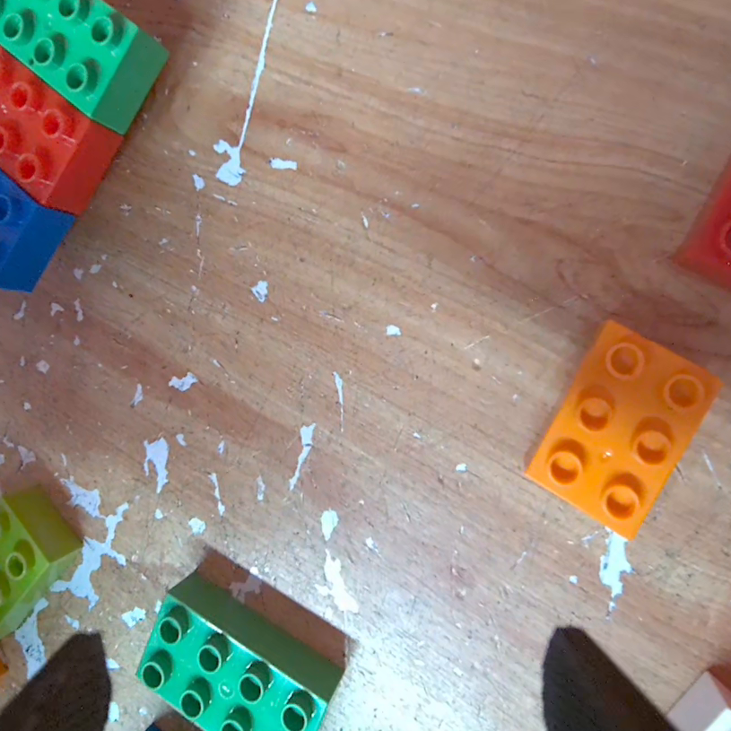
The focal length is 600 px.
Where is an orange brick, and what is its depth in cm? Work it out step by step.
Position in the image: (642, 395)
Edge pixels: (576, 507), (666, 349)
Size in the image = sqrt((666 - 576)^2 + (507 - 349)^2) = 182 px
Actual size: about 4.7 cm
Distance = focal length * actual size / size in the image = 600 * 4.7 / 182 = 15.5 cm
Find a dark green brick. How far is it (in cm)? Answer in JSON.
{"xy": [98, 59], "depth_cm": 19.8}
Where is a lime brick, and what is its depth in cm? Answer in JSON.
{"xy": [20, 552], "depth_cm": 22.5}
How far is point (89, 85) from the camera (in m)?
0.196
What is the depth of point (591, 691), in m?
0.087
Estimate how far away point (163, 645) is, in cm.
20.7
